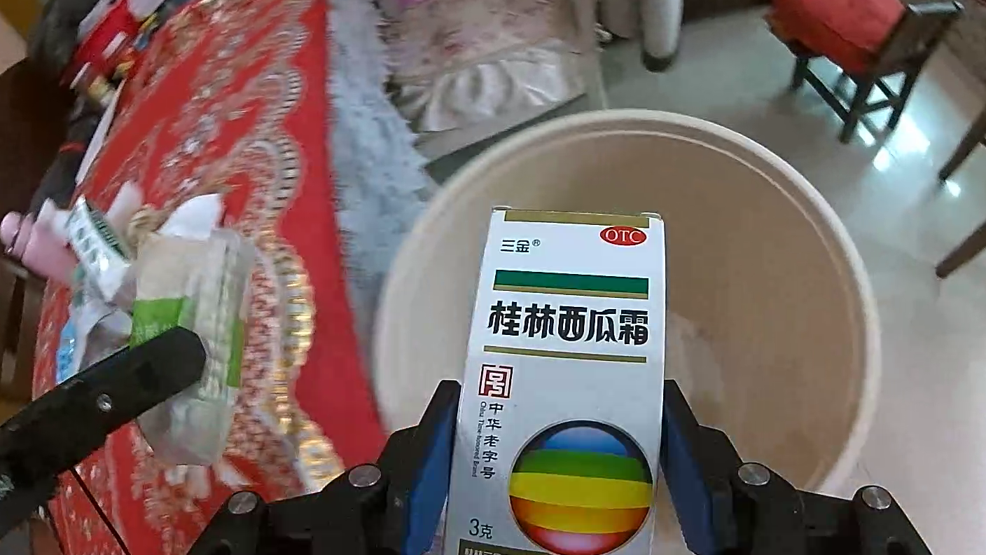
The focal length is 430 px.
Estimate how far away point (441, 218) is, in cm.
24.4
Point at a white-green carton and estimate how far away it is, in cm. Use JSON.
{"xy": [559, 419], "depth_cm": 9.6}
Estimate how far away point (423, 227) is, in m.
0.240
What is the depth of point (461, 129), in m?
0.688
